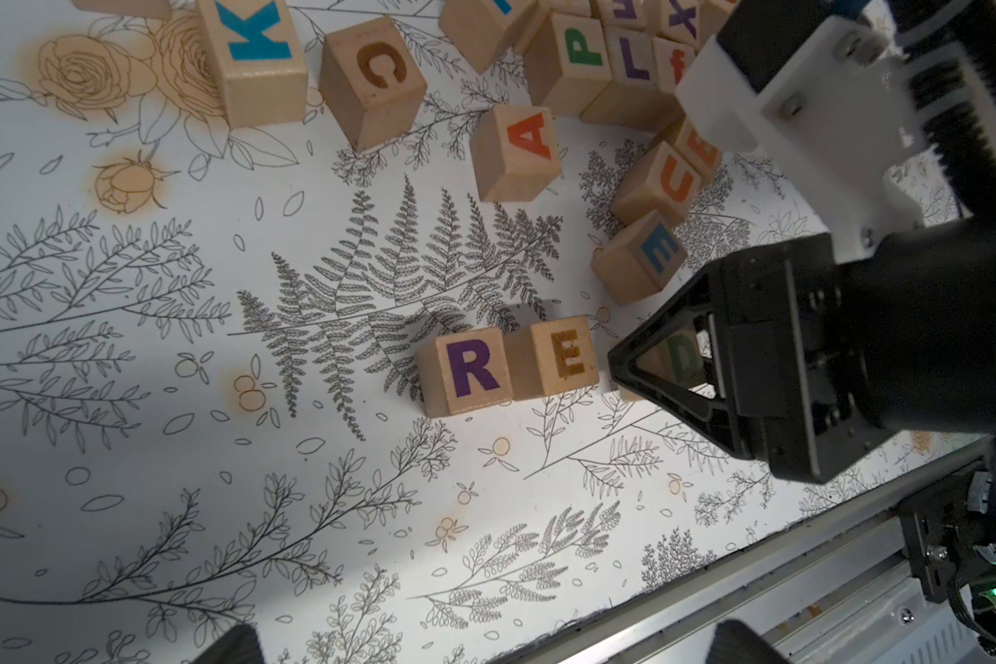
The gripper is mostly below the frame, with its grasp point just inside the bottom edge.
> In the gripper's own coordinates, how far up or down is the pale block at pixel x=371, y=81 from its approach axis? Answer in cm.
10.4 up
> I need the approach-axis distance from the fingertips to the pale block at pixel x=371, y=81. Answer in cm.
14.4
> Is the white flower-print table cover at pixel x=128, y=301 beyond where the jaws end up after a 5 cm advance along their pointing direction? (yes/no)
Yes.
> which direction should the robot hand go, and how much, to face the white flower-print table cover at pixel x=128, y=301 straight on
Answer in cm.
12.5 left / 3.7 up
